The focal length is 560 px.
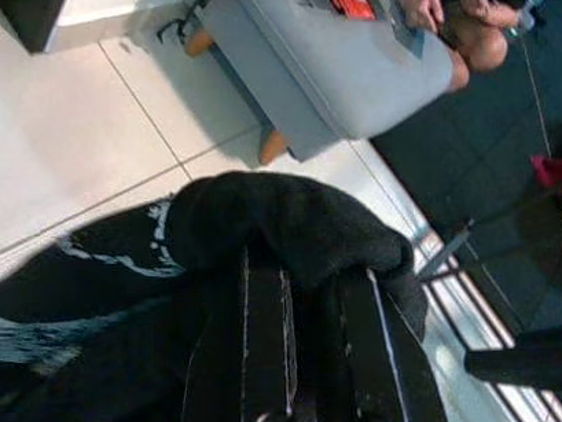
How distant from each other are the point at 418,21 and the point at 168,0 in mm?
562

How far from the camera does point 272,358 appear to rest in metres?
0.07

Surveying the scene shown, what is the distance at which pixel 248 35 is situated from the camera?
111.2 centimetres

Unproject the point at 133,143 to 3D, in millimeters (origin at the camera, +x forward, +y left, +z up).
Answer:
(1122, 298, 138)

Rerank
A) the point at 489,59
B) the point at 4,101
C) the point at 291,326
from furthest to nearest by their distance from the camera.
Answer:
the point at 489,59 → the point at 4,101 → the point at 291,326

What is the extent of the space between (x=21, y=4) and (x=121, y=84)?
24.2 cm

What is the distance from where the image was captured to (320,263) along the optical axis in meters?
0.09

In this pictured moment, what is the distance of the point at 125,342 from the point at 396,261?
56 millimetres

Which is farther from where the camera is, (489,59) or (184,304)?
(489,59)

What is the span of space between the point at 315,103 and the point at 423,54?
1.175ft

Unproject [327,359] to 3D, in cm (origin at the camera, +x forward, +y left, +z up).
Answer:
(8.0, -0.6, -2.0)

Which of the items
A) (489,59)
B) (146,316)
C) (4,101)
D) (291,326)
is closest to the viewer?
(291,326)

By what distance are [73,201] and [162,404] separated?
955 mm

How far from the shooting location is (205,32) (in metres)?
1.21

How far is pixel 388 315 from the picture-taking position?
82 mm

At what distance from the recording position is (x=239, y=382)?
0.07 m

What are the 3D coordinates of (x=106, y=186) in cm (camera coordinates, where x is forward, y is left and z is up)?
(105.4, 33.1, 4.8)

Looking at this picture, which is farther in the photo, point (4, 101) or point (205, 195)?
point (4, 101)

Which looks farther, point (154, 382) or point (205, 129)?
point (205, 129)

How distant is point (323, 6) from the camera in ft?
3.67

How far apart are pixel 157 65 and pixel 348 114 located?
0.45m

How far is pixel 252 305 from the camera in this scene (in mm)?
78

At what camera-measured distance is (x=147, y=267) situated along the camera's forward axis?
106 mm
